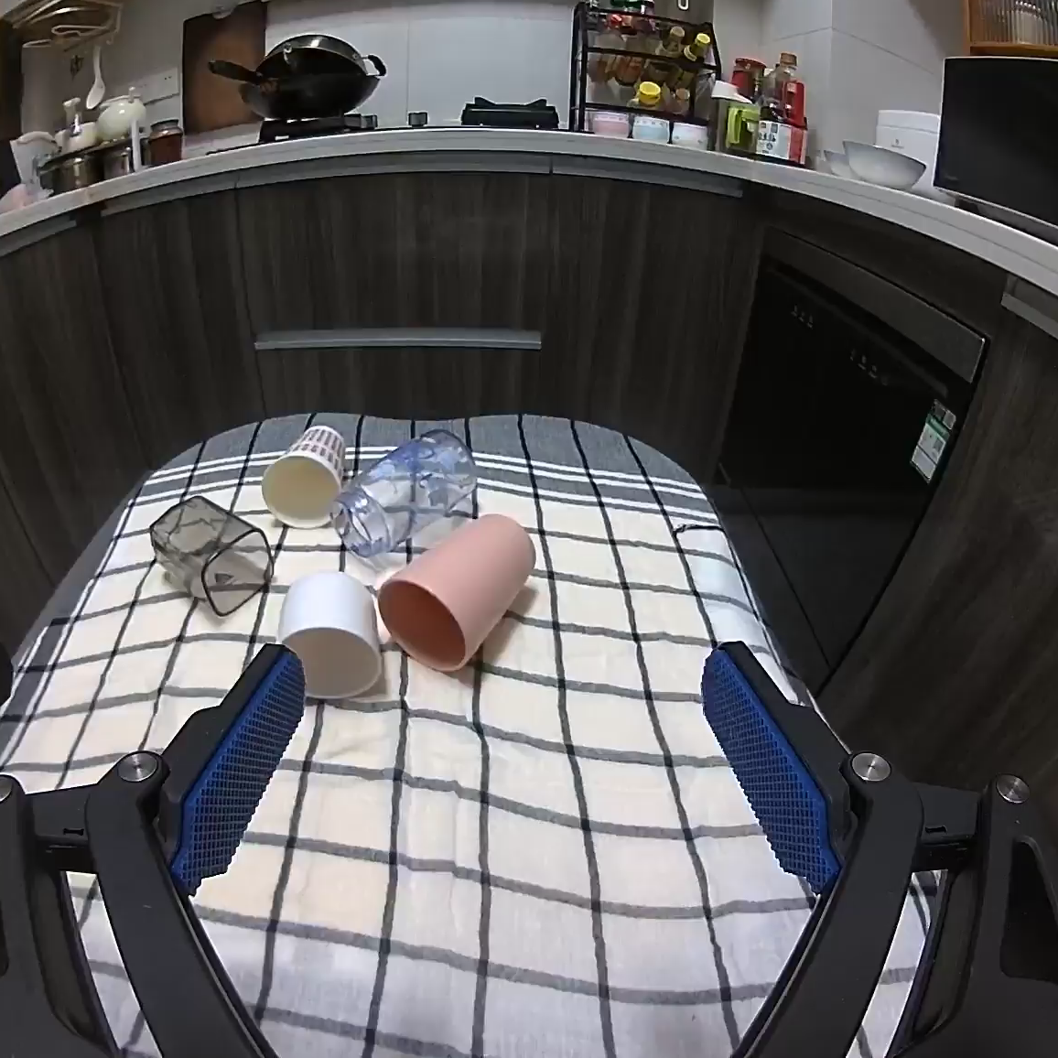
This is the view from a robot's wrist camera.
Hit the white cup near column 329, row 613 from its right side, as seen in the image: would it move toward the picture's middle?
no
Would the wok survive a crop that discards the right half of the image?
yes
Suppose a fan blew on the wok from the side that faces the centre of the picture. Which way would it get pushed, right or left?
left
To tow the white cup near column 329, row 613 closer to the centre of the photo, which side of it should the rope be tied to, left or right?
right
